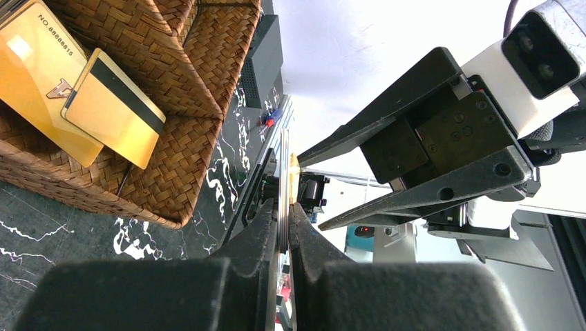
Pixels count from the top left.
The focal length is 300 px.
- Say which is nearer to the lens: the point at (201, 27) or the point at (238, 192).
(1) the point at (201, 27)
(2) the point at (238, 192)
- (1)
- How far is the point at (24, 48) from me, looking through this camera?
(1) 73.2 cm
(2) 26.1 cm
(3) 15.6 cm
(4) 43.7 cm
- (3)
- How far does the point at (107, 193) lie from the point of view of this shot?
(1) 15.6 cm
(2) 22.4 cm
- (1)
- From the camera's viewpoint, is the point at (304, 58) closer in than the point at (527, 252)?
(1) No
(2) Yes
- (2)
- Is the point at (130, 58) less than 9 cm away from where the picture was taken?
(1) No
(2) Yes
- (1)
